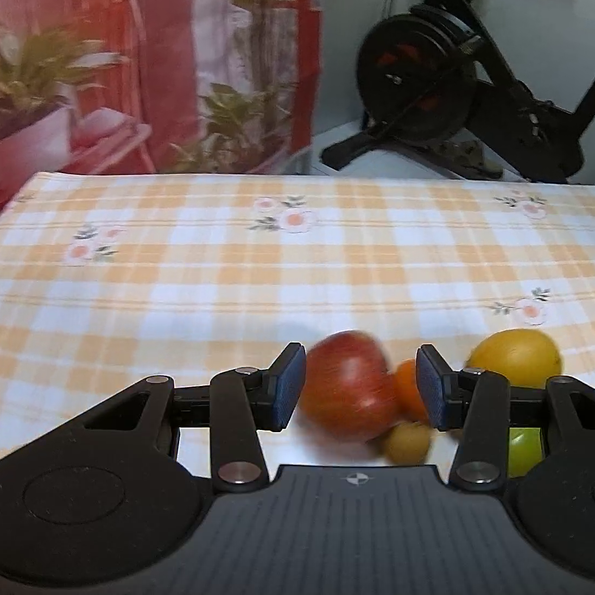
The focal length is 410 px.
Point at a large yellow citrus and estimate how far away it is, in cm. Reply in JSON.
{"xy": [517, 357], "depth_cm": 22.5}
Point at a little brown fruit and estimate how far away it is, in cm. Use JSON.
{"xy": [408, 442], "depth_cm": 21.0}
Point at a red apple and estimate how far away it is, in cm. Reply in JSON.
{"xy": [348, 391], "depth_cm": 19.9}
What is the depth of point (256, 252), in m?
0.340
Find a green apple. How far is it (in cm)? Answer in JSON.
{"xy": [524, 448], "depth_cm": 18.7}
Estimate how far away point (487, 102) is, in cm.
117.2
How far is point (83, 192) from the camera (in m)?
0.380
